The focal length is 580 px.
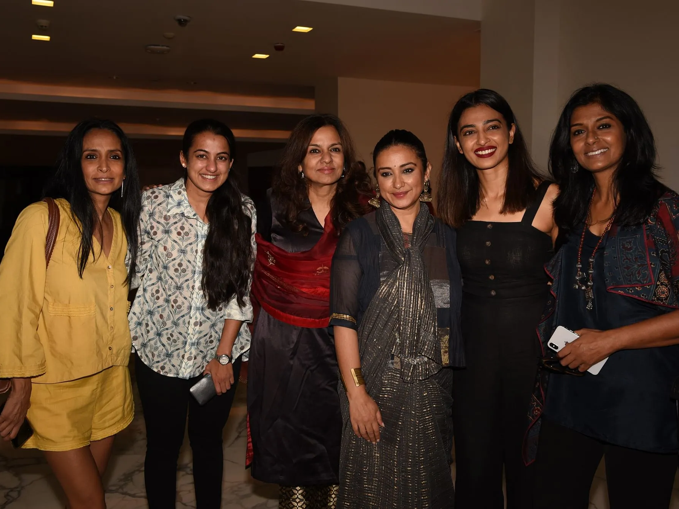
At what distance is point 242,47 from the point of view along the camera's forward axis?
628cm

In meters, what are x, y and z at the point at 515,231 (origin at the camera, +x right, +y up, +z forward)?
(0.59, 0.08, 1.95)

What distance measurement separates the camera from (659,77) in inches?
145

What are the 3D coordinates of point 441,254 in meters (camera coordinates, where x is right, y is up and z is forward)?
(0.35, 0.00, 1.99)

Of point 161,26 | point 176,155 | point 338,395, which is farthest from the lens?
point 176,155

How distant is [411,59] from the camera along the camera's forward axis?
6.95m

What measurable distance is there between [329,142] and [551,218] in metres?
0.89

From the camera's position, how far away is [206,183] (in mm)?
2140

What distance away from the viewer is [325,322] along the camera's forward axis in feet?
7.44

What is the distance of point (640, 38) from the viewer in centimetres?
380

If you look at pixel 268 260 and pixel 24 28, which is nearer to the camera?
pixel 268 260

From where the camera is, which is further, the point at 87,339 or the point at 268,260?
the point at 268,260

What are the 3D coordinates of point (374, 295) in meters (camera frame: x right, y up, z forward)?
(0.12, -0.14, 1.93)

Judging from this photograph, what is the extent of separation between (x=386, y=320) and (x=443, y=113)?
23.0 ft

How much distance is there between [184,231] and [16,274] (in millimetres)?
570

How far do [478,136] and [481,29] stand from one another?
12.6 ft

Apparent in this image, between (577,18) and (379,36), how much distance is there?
216 cm

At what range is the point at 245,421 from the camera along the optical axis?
13.0ft

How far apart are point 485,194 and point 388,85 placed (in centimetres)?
642

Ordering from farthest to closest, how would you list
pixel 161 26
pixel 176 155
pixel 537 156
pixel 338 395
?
pixel 176 155
pixel 161 26
pixel 537 156
pixel 338 395

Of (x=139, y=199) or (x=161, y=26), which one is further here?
(x=161, y=26)

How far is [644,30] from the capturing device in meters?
3.77

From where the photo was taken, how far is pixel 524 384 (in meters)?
1.93
